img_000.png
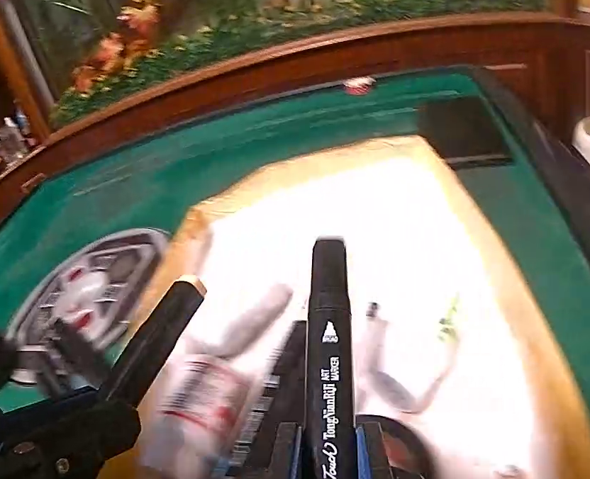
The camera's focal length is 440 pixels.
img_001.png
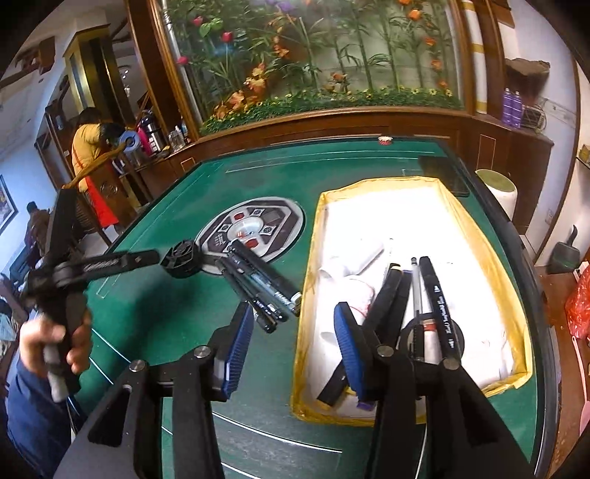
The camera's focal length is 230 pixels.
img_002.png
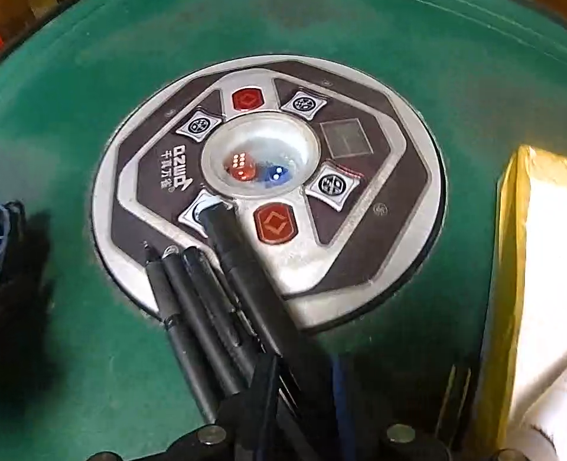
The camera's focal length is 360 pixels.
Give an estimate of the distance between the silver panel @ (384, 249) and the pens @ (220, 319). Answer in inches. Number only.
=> 3.1
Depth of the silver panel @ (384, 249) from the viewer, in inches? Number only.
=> 6.3
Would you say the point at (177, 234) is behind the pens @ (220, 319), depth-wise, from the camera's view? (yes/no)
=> Yes
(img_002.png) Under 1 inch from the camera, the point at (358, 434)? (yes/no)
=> No
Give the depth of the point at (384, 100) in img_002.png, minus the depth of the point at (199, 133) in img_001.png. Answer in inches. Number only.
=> -47.0
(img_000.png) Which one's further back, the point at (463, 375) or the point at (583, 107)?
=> point at (583, 107)
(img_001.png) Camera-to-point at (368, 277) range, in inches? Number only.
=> 9.3
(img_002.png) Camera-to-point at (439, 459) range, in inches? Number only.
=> 2.3
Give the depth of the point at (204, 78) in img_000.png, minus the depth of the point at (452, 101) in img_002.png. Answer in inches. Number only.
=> 42.1
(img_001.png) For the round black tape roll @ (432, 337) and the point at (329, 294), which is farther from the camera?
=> point at (329, 294)
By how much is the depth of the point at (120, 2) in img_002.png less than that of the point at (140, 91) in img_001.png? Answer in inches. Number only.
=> 102.3
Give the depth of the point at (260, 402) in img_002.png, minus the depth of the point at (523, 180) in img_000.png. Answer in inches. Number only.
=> -8.8
